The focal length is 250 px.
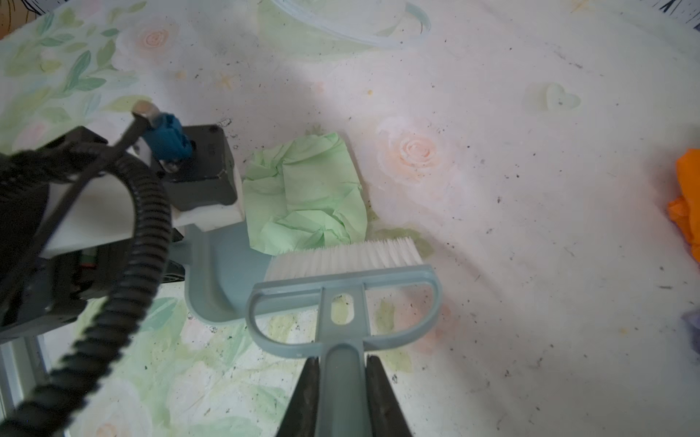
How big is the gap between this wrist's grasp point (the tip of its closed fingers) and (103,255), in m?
0.143

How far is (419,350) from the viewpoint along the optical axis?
0.195 m

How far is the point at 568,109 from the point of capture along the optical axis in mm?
248

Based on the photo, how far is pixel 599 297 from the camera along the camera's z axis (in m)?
0.195

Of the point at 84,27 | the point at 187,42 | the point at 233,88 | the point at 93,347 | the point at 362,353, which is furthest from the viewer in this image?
the point at 84,27

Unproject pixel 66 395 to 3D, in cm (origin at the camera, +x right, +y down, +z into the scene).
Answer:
(-5.8, 3.2, 5.1)

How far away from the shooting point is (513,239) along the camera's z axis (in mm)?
214

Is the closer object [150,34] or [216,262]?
[216,262]

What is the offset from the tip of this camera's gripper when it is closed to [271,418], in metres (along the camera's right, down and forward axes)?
(-0.055, 0.085, 0.096)

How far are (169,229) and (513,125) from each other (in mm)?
301

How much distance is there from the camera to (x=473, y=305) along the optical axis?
20.1 cm

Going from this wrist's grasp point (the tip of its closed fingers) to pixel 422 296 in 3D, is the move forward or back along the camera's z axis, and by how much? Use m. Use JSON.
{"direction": "forward", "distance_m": 0.112}

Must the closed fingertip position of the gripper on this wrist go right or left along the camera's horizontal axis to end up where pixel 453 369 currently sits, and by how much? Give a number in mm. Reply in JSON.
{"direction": "right", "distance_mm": 86}

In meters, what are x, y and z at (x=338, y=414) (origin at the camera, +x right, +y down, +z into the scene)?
(-0.001, 0.046, 0.066)

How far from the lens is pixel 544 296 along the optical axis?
0.199 meters

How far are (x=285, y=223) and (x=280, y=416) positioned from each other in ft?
0.484

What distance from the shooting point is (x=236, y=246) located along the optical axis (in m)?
0.233

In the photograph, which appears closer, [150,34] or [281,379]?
[281,379]

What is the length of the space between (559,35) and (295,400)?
1.365ft

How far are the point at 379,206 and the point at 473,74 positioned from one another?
0.182m

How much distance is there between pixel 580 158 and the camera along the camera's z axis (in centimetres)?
23.2

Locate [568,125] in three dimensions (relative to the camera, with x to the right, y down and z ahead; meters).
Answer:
(0.224, -0.098, 0.243)

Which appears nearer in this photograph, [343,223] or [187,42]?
[343,223]

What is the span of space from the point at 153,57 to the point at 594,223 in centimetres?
52.4

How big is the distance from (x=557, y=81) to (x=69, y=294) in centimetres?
42.8

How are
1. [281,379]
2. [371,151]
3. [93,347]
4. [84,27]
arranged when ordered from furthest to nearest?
1. [84,27]
2. [371,151]
3. [281,379]
4. [93,347]

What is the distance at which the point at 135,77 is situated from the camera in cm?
31.5
